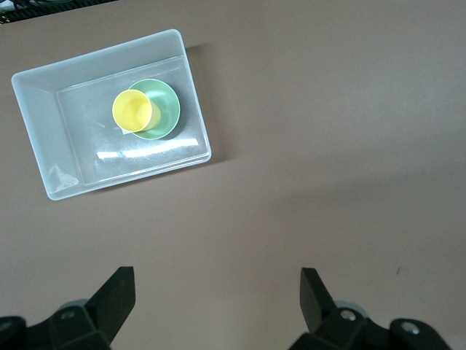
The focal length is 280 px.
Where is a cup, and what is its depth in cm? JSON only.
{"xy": [132, 111], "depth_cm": 56.6}
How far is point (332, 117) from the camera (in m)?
0.599
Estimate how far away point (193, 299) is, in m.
0.642
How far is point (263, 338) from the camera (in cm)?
64.7
